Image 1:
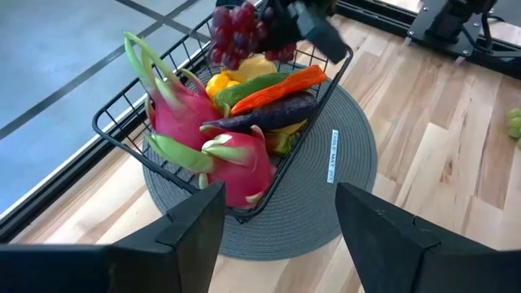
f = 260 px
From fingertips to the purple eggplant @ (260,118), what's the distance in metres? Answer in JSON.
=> {"result_m": 0.23}
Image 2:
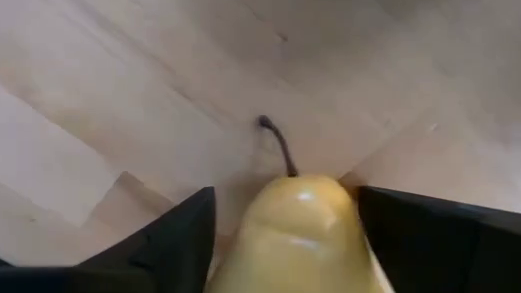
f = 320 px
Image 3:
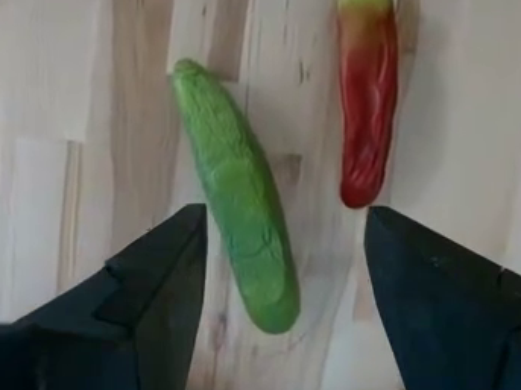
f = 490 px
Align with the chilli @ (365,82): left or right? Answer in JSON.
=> {"result": "right"}
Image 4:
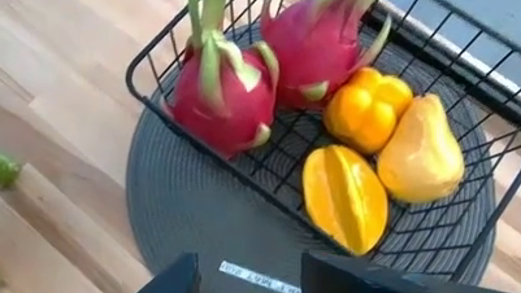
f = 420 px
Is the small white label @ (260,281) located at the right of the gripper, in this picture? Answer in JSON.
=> {"result": true}
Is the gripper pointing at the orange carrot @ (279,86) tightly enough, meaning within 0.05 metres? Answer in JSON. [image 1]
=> {"result": true}
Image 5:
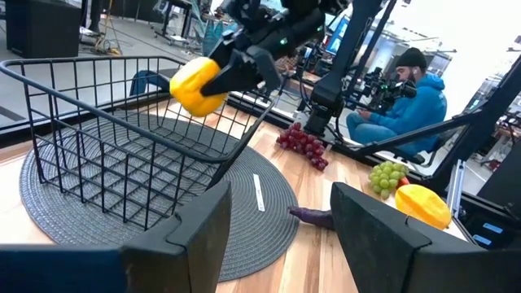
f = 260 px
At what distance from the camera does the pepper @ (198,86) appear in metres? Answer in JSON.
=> {"result_m": 0.31}
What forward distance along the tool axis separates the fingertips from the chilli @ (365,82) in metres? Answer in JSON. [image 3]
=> {"result_m": 0.16}
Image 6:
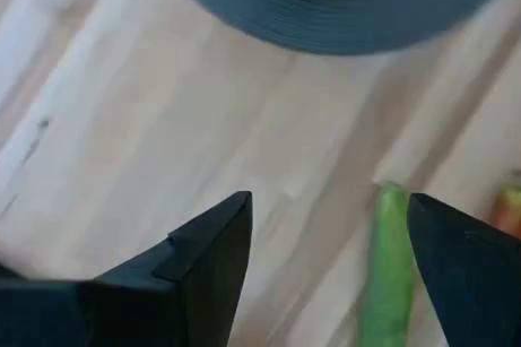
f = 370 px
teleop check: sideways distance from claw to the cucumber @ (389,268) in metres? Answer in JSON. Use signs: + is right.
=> {"right_m": 0.05}
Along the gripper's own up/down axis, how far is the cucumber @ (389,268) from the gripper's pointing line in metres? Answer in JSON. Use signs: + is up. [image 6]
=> {"up_m": -0.13}
